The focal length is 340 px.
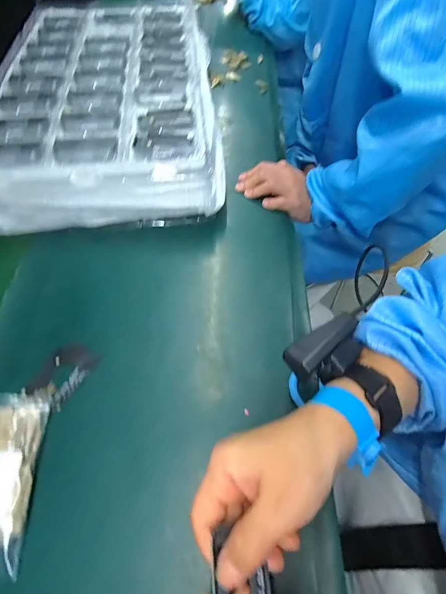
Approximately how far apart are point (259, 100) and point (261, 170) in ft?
0.854

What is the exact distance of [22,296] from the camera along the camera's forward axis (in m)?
0.399

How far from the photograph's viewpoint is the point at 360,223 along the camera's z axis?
0.454 meters

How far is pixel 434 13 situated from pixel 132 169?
344 mm

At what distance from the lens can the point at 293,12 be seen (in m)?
0.703

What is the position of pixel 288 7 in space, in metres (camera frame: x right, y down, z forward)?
(0.156, -0.680, 0.711)

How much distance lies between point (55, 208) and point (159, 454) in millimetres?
307

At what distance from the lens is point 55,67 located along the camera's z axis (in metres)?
0.516

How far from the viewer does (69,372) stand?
1.214 ft

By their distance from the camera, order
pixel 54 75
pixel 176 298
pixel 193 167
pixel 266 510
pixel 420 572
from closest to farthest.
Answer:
1. pixel 266 510
2. pixel 420 572
3. pixel 193 167
4. pixel 176 298
5. pixel 54 75

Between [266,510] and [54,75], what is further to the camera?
[54,75]

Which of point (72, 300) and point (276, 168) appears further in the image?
point (276, 168)

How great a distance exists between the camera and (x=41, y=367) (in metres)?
0.367

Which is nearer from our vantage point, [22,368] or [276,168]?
[22,368]

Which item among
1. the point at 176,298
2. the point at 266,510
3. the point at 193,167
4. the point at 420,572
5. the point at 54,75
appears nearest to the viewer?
the point at 266,510

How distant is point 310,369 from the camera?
27.8cm

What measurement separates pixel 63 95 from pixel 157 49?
0.623 ft

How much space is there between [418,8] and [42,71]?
1.708 feet

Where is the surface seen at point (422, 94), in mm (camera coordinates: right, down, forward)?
(200, -203, 302)

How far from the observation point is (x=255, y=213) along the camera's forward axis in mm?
473

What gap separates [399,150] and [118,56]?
473 millimetres

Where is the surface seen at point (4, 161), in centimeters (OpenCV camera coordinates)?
(-25.8, -16.5, 40.6)

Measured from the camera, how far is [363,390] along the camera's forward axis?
263mm
